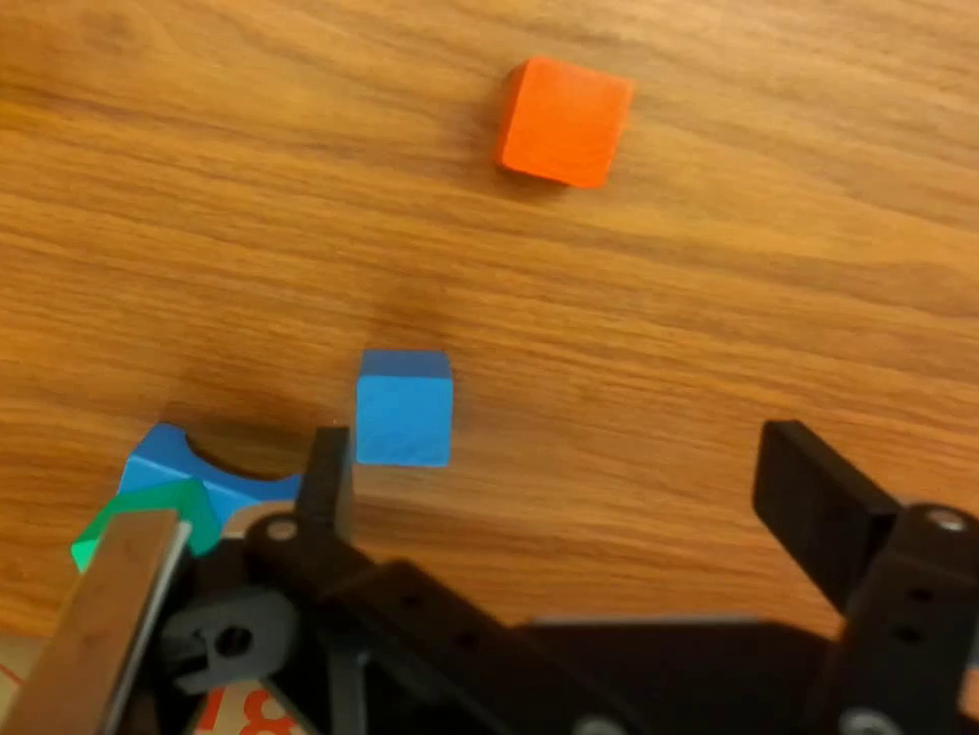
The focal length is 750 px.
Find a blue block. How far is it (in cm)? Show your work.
Location: (406, 379)
Edges: (357, 407), (452, 409)
Size in pixels = sqrt((452 - 357)^2 + (409 - 407)^2) = 95 px
Real size: about 2.7 cm
Depth = focal length * real size / size in pixels = 750 * 2.7 / 95 = 21.3 cm
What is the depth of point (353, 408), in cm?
25.9
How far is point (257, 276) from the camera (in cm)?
24.5
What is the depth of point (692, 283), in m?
0.245
